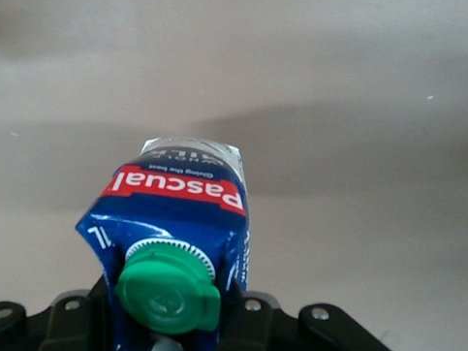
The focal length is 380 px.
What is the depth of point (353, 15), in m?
0.370
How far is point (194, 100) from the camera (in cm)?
39.6
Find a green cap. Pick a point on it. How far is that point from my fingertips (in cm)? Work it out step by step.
Where the fingertips would meet: pixel (170, 288), depth: about 16.4 cm
Green cap: pixel (166, 288), depth: about 11.9 cm
Forward = object depth - fingertip depth = 11.9 - 16.4 = -4.5 cm
Right of the fingertips: about 0.2 cm
Down from the fingertips: about -1.7 cm
Total distance = sqrt(forward^2 + right^2 + down^2) = sqrt((-4.5)^2 + 0.2^2 + (-1.7)^2) = 4.8 cm
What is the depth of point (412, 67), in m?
0.383
